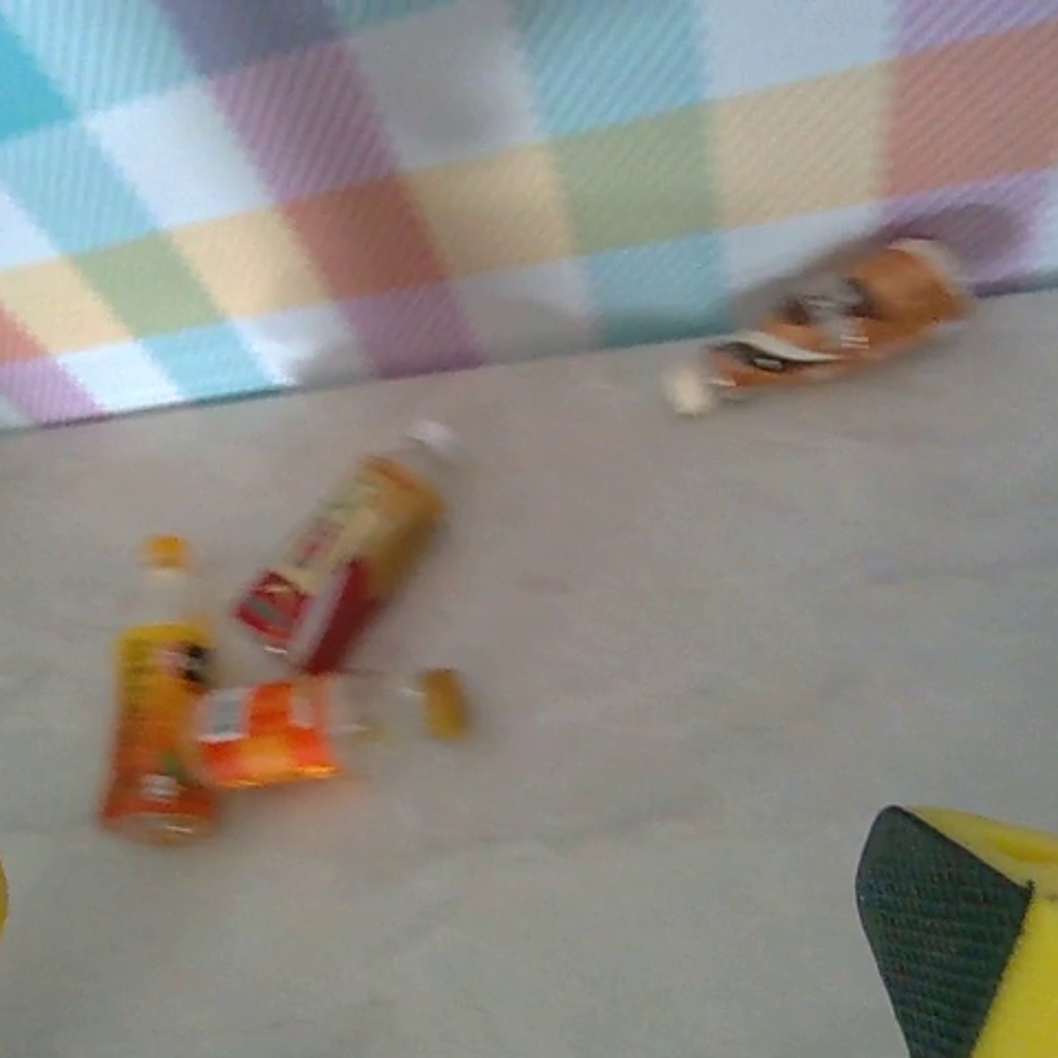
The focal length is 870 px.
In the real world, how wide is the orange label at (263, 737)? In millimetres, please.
54 millimetres

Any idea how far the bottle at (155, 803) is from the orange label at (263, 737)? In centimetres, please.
7.2 centimetres

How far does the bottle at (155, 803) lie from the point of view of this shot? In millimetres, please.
485 millimetres

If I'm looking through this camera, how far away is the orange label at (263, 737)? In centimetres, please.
48.2 centimetres

